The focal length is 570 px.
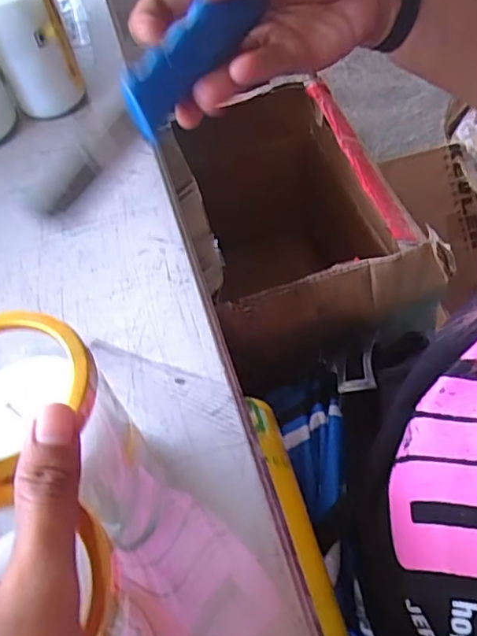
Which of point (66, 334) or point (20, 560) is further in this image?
point (66, 334)

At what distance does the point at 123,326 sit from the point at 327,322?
0.203 meters

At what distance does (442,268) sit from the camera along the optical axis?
52.4 centimetres

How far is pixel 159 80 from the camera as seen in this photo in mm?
248

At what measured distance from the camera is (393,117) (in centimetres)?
155.9

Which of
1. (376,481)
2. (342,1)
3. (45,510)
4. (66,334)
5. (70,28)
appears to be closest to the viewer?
(45,510)

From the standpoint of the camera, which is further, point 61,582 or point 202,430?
point 202,430

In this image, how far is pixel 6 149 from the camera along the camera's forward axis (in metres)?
0.506

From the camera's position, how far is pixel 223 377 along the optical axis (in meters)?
0.358

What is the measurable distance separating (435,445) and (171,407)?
16.1cm

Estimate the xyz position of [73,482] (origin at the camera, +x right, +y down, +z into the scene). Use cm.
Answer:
(-5.1, 5.1, 17.4)

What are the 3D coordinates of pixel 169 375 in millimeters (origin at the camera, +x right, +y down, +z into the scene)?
(-44, 37, 362)

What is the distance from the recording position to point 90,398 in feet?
0.679

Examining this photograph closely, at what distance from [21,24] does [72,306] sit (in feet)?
0.790

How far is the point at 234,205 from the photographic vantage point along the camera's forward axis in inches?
36.48

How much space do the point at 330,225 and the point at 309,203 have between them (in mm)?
70

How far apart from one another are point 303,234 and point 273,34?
72.6cm

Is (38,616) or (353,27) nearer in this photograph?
(38,616)

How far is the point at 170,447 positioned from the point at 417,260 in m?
0.301

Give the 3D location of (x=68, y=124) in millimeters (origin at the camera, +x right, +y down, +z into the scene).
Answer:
(-157, -179, 518)

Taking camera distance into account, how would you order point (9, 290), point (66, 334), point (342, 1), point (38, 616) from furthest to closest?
point (9, 290) → point (342, 1) → point (66, 334) → point (38, 616)

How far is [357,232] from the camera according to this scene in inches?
40.57

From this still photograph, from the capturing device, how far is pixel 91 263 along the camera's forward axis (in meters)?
0.422
